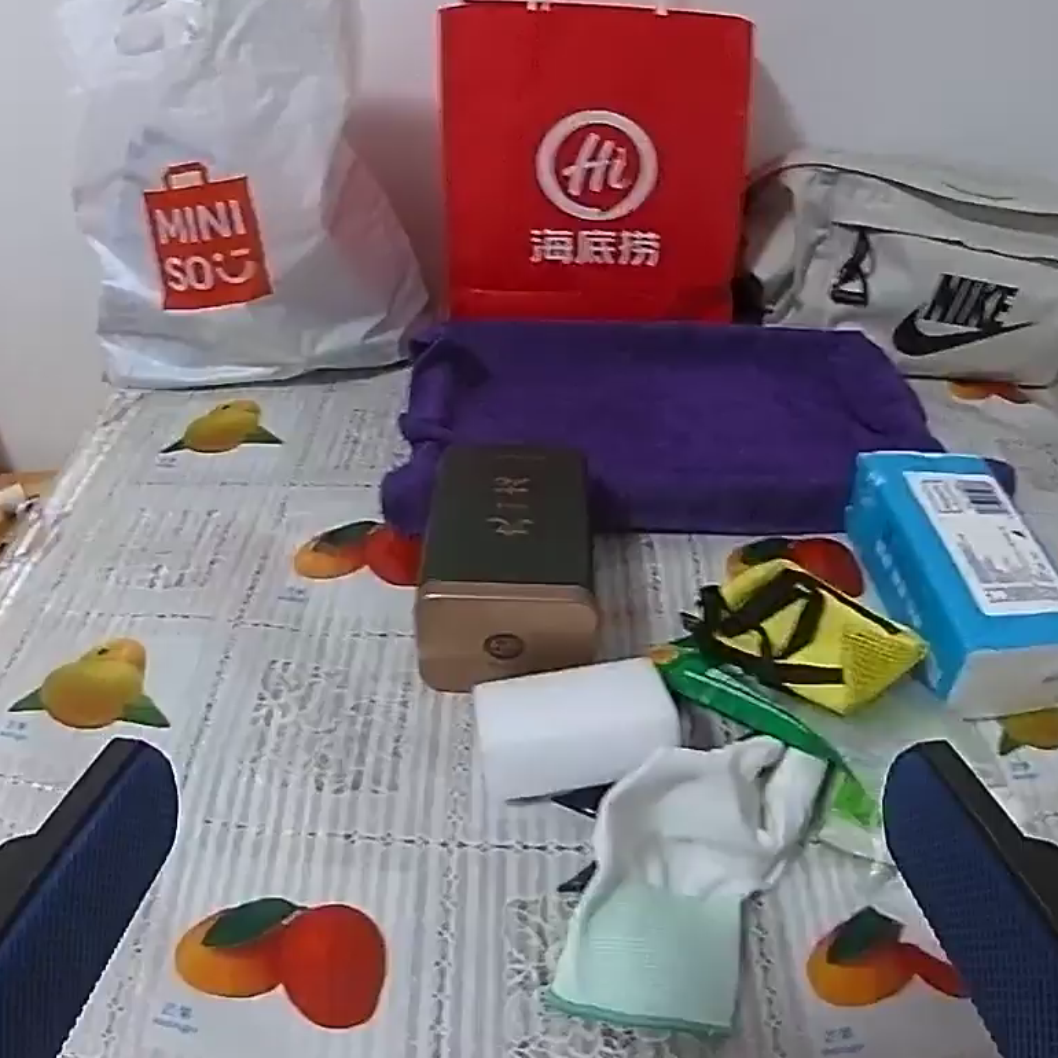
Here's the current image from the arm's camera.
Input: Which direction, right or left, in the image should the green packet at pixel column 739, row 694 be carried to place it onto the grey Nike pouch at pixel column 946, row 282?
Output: right
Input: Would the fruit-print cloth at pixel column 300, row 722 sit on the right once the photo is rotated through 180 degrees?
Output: yes
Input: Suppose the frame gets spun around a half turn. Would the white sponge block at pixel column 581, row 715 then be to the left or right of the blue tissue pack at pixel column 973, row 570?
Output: right
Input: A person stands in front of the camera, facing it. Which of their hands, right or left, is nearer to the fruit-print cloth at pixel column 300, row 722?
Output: right
